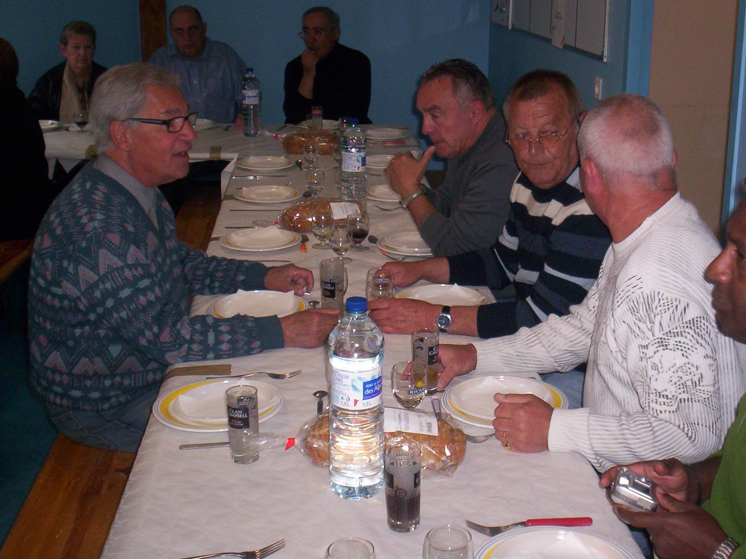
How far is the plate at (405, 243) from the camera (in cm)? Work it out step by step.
Edge pixels: (379, 242), (427, 245)
True size ≈ 14.3 cm
Size in pixels = sqrt((427 - 379)^2 + (245 - 242)^2) = 48 px
Focal length ≈ 990 px
Distance from the camera = focal length * true size / size in pixels = 990 * 14.3 / 48 = 294.9 cm
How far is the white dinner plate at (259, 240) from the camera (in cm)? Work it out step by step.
Edge pixels: (220, 244), (299, 235)
True size ≈ 23.5 cm
Size in pixels = sqrt((299 - 220)^2 + (244 - 235)^2) = 80 px
Distance from the camera = focal length * true size / size in pixels = 990 * 23.5 / 80 = 290.8 cm
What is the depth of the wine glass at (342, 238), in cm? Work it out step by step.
Edge pixels: (343, 219), (345, 263)
True size ≈ 12.4 cm
Size in pixels = sqrt((345 - 343)^2 + (263 - 219)^2) = 44 px
Distance from the camera = focal length * true size / size in pixels = 990 * 12.4 / 44 = 279.0 cm
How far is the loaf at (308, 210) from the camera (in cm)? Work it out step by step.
Edge pixels: (280, 224), (352, 201)
True size ≈ 24.5 cm
Size in pixels = sqrt((352 - 280)^2 + (224 - 201)^2) = 76 px
Distance from the camera = focal length * true size / size in pixels = 990 * 24.5 / 76 = 319.1 cm
